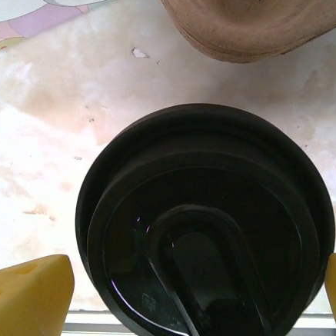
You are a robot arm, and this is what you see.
Would you say the brown moulded-pulp cup carrier at column 282, row 13 is left or right of the gripper?
Right!
How far are you from the takeout coffee at column 205, row 221? Measure from the fingertips. Give it in millimetres. No need to be exact.
Looks like 16 mm.
Measured only along the gripper's pointing direction, how far away from the fingertips is the brown moulded-pulp cup carrier at column 282, row 13? Give it in millimetres. No need to be exact.
Approx. 55 mm.
